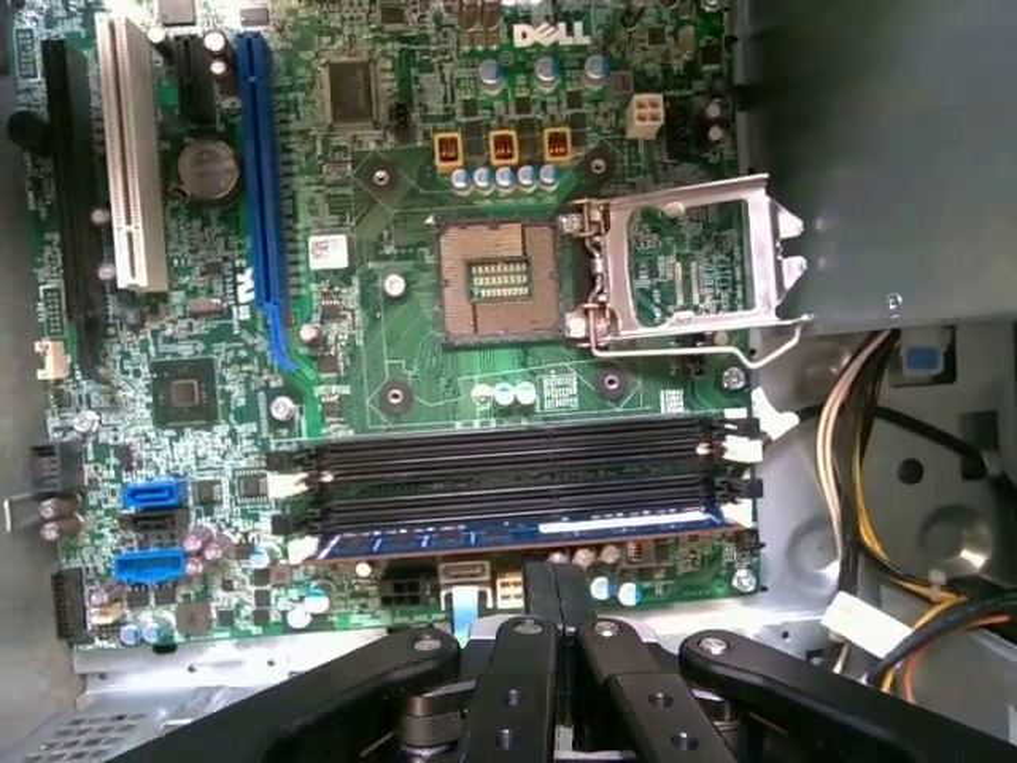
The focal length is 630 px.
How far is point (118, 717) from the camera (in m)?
0.21
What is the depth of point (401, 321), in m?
0.21
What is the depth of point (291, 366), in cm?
20.0
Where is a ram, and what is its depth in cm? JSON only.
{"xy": [525, 533], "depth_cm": 20.1}
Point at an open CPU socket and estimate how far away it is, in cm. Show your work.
Pixel: (496, 285)
Edges: (495, 223), (501, 340)
Size in the image = sqrt((501 - 495)^2 + (340 - 223)^2) = 117 px
Real size ≈ 4.0 cm
Depth = focal length * real size / size in the image = 630 * 4.0 / 117 = 21.5 cm
